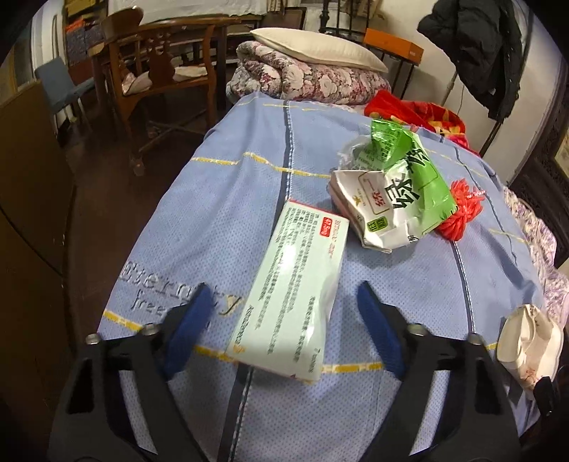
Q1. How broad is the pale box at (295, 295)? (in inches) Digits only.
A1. 1.7

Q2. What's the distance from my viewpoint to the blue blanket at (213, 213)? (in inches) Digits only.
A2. 6.2

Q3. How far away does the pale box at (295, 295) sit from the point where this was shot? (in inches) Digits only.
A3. 4.2

